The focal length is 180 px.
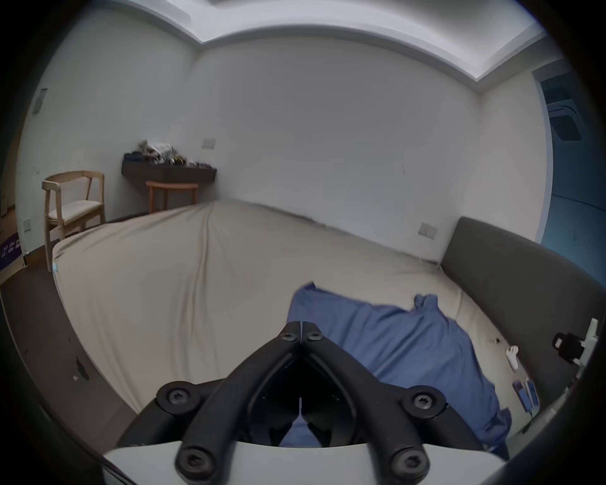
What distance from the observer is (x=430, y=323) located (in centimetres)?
51.7

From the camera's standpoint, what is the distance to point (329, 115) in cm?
121.6

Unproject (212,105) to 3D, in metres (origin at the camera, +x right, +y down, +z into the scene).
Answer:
(-0.943, -1.433, 1.342)

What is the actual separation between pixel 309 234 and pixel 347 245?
25.5cm

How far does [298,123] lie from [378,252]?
1207mm

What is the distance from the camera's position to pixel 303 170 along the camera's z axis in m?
1.392

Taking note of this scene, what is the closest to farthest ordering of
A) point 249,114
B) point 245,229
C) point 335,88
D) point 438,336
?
point 438,336 → point 245,229 → point 335,88 → point 249,114

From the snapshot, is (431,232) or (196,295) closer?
(196,295)

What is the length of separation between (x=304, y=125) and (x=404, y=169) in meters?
0.889

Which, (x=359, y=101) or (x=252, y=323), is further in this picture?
(x=359, y=101)

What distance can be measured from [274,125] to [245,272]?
134.6 cm

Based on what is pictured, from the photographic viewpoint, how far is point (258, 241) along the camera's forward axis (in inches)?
32.33

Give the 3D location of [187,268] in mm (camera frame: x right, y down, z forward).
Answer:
(-357, 76, 478)

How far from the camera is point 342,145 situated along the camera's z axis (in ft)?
4.169

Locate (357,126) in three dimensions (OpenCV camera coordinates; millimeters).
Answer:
(429, -934, 1199)

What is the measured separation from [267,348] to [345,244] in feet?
3.655

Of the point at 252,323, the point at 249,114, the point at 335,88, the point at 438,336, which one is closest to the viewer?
the point at 252,323

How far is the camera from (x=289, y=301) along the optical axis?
1.619ft

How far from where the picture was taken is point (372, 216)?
138.6cm

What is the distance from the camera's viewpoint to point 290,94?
3.964ft

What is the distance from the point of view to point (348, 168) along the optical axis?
1.317 m

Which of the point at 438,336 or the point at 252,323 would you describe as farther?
the point at 438,336

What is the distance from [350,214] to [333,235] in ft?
0.940
